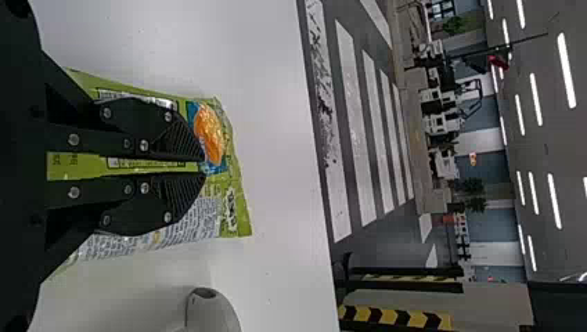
- Which is the more faraway one, the spot at pixel x=270, y=179 or the spot at pixel x=434, y=172?
= spot at pixel x=434, y=172
- From the camera, how far is the spot at pixel x=288, y=234 in mm? A rough figure will do.
= 492
- Report the point-to-point distance between the spot at pixel x=464, y=40 and the spot at pixel x=212, y=186. (in mm) A rough figure will do.
= 15480
- Compute the depth of the spot at pixel x=212, y=186 in camera coordinates. (in mm) A rough figure will do.
= 288
- Of the two, the spot at pixel x=345, y=289 and the spot at pixel x=130, y=60, which is closest to the camera?
= spot at pixel x=130, y=60
